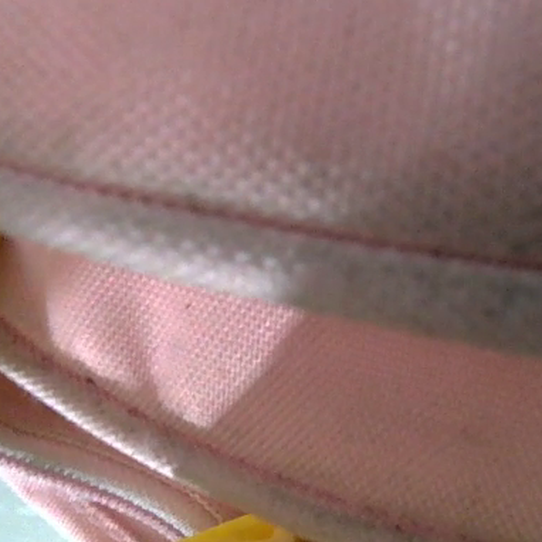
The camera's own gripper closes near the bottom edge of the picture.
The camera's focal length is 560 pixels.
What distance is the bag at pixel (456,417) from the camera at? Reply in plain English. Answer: Looks like 0.057 meters.
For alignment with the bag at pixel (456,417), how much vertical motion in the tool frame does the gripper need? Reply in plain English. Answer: Estimate: 0.039 meters up.
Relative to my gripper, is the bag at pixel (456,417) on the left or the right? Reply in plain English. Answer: I'm going with right.
